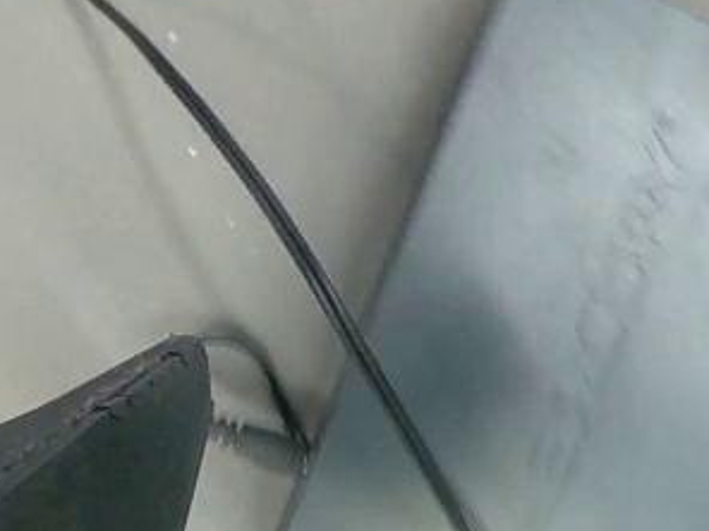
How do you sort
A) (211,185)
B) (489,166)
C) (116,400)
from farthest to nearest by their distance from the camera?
(211,185) > (489,166) > (116,400)

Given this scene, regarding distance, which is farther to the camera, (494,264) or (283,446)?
(283,446)

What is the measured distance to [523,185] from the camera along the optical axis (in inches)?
8.16

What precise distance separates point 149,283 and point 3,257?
3.4cm

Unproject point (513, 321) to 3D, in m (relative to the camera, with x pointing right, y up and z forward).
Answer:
(0.036, -0.013, 0.208)

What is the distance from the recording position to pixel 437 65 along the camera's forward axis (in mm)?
232

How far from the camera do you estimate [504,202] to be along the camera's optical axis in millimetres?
207

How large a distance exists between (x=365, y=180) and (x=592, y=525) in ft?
0.323

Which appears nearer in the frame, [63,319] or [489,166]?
[489,166]

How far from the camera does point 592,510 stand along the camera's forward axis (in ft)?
0.693

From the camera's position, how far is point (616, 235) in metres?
0.209

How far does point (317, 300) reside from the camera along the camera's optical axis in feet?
0.764

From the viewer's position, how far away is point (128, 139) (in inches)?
9.07

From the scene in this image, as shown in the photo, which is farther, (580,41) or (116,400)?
(580,41)

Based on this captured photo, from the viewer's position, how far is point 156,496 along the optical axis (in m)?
0.132

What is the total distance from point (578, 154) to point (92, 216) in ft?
0.379

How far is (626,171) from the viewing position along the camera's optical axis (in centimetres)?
20.8

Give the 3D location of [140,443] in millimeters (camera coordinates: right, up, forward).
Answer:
(-27, -23, 126)

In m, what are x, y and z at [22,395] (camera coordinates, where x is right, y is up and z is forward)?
(-0.077, -0.031, 0.232)

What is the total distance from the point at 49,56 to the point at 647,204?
0.475 ft

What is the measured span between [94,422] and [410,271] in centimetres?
10.5

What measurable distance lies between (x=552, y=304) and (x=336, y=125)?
0.228ft

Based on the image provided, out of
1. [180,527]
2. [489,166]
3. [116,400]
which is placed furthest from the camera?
[489,166]
